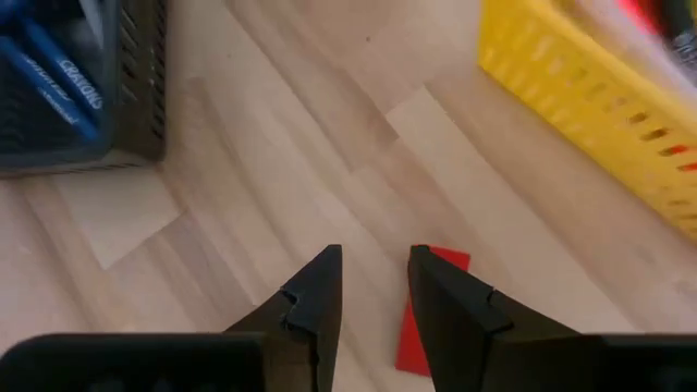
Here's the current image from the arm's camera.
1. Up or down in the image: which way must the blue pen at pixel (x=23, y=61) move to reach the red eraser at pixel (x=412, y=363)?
down
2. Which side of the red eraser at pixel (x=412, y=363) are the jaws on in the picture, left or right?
left
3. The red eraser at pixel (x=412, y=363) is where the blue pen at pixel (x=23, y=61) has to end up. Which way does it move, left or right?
right
